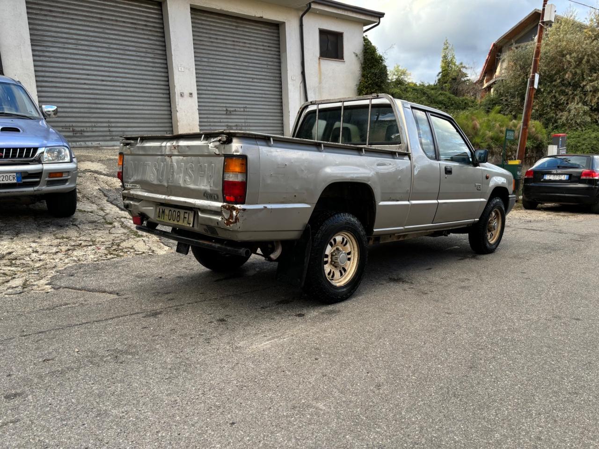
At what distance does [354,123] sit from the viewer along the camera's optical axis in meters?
5.21

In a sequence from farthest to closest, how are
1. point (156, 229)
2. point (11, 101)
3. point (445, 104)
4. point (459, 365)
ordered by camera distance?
point (445, 104) > point (11, 101) > point (156, 229) > point (459, 365)

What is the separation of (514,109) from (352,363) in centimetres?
2555

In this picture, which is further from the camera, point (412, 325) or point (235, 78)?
point (235, 78)

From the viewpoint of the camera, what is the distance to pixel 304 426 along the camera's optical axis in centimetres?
226

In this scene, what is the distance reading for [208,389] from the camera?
2590mm

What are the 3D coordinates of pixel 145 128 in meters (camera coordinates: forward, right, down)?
(12.27, -4.17, -2.60)

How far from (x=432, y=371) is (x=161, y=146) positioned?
2.85 m

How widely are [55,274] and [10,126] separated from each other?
2.44 m

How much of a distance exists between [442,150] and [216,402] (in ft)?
13.3

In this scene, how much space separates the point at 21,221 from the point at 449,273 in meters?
5.87

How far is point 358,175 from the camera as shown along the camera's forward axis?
411 cm

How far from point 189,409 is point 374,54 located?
53.1ft

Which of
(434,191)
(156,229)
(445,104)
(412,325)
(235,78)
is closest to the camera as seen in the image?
(412,325)

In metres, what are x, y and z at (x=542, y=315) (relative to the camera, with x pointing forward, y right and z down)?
(3.91, 2.10, 0.79)

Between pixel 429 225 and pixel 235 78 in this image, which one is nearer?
pixel 429 225

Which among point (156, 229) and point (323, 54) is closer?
point (156, 229)

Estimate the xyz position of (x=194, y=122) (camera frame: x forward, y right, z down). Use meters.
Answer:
(12.73, -2.95, -2.87)

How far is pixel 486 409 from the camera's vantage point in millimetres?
2443

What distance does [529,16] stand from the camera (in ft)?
96.9

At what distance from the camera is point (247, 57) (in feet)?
45.7

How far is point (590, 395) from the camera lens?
2609 millimetres

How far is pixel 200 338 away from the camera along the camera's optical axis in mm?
3303
